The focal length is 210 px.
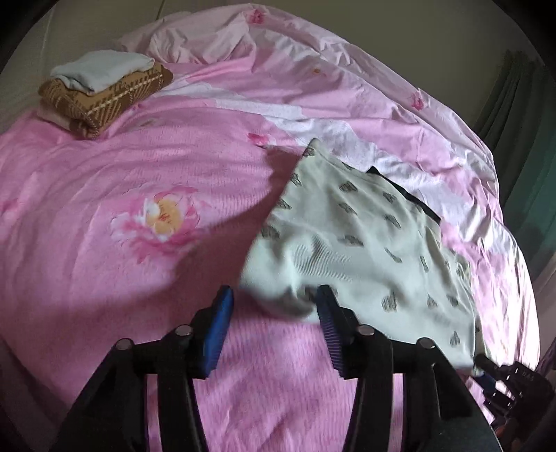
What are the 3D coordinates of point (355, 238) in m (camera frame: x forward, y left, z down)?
(0.166, -0.066, 0.002)

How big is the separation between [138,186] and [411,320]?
0.27m

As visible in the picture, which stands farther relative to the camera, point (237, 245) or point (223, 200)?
point (223, 200)

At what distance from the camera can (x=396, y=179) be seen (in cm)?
38.8

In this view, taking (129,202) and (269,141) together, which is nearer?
(129,202)

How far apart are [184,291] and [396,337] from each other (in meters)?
0.16

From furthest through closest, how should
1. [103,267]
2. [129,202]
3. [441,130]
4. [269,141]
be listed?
[441,130] → [269,141] → [129,202] → [103,267]

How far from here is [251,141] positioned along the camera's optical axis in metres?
0.28

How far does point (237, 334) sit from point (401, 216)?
22.7cm

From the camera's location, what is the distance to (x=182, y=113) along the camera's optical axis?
0.26m

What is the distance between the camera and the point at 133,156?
17.0 centimetres

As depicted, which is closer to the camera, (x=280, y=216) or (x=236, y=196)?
(x=280, y=216)

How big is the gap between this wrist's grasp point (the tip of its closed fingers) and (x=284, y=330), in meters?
0.03

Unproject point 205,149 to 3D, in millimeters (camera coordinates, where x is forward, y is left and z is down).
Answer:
(215, 77, -96)

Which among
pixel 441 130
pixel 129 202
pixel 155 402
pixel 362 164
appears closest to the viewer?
pixel 155 402

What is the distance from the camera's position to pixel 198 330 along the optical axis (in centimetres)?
7.8

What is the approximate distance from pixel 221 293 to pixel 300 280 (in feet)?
0.16

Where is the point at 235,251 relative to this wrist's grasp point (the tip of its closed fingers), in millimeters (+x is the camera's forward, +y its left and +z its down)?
(23, 29, -24)

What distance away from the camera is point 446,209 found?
384 millimetres

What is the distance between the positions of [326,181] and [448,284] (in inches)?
8.25

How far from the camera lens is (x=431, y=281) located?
20.2cm

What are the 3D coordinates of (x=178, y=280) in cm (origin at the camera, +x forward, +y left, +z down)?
(12.9, 6.4, 2.9)

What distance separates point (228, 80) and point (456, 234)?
25.26 inches

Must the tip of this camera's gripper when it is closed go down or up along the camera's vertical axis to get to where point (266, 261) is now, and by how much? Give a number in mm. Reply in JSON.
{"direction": "up", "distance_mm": 20}

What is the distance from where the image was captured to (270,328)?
4.88 inches

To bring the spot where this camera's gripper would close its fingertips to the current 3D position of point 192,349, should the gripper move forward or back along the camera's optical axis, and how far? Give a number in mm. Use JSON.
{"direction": "back", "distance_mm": 61}

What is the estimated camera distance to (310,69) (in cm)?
46.4
